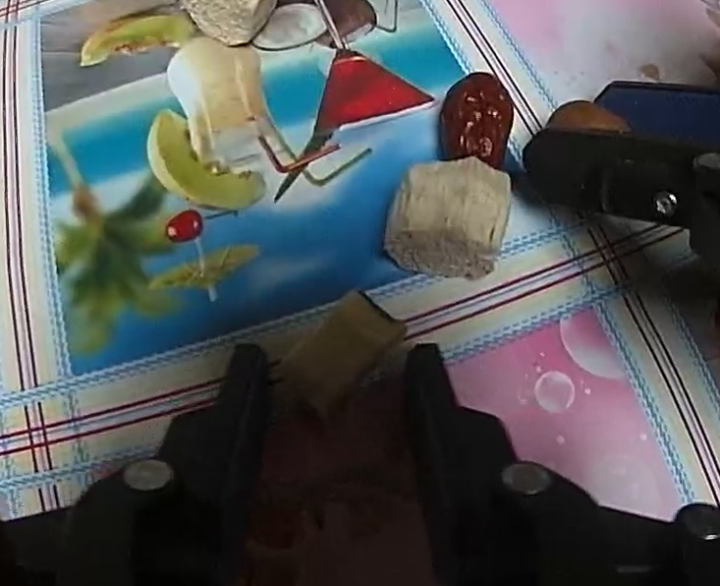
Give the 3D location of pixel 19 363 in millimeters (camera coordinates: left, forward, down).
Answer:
(80, 126, 19)

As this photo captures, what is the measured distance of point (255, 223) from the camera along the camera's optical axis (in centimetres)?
14.4

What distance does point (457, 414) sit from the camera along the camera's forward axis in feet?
0.317

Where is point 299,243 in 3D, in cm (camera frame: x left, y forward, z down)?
(1.4, 14.2, -1.2)

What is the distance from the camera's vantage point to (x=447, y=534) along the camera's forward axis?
0.245 ft

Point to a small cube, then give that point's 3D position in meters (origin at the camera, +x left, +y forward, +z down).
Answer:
[342, 350], at (0.003, 0.112, 0.011)

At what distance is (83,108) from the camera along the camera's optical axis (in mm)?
154

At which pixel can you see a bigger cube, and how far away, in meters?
(448, 220), 0.122 meters

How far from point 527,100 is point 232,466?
130mm

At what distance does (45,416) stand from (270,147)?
8.7 centimetres

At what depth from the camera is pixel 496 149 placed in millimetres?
143

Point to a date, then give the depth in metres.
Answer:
[477,117], 0.143 metres

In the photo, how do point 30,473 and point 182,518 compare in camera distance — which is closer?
point 182,518

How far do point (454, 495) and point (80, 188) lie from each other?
0.121 metres

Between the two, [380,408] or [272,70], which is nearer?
[380,408]

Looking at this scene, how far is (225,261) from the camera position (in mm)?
139

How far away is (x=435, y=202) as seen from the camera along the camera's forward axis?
0.123 meters

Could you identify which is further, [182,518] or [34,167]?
[34,167]

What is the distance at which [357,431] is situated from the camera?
12.5 centimetres

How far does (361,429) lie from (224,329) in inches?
1.47
